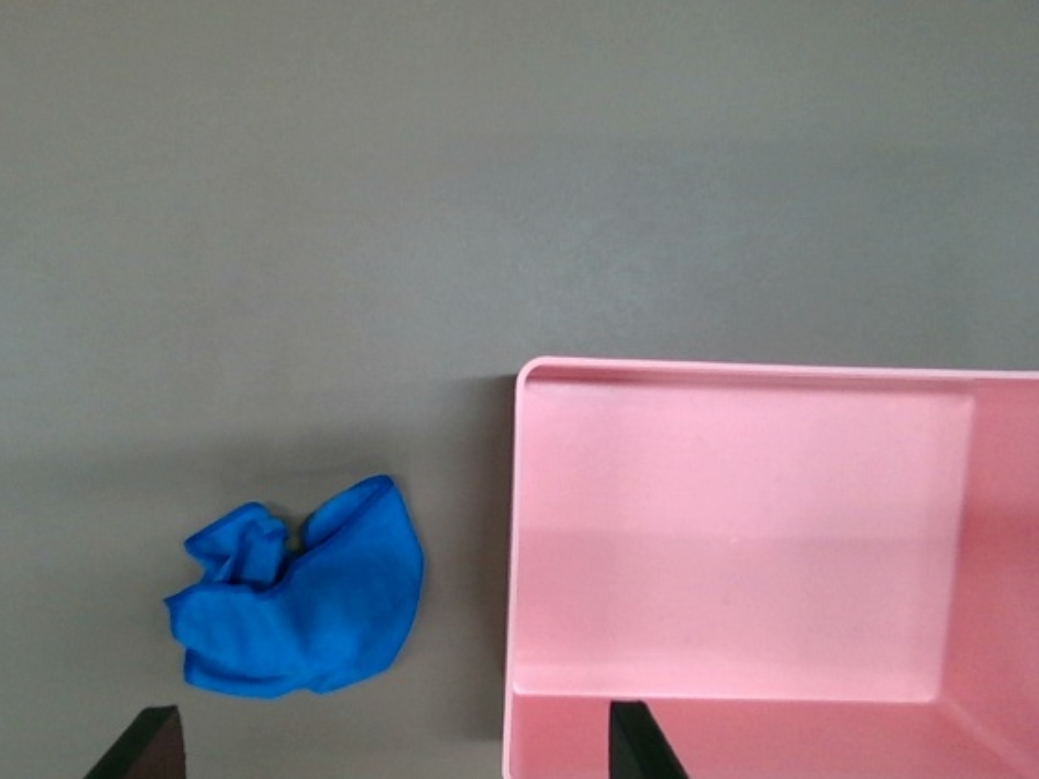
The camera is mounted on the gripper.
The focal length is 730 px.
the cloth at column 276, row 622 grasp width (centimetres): 11.8
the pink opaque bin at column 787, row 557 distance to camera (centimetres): 48.3
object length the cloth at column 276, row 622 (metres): 0.170
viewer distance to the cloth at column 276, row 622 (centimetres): 44.3
